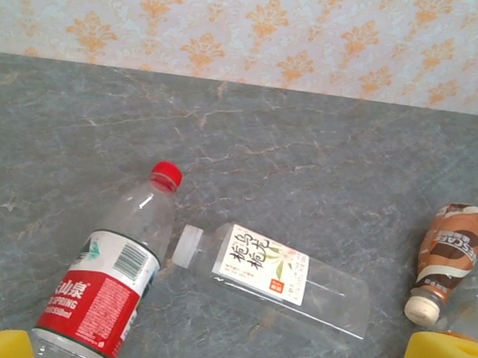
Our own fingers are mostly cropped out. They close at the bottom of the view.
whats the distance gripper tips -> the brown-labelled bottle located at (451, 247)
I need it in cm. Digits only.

43.0

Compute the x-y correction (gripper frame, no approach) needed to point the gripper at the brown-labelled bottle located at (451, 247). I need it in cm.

right 26.8, down 15.2

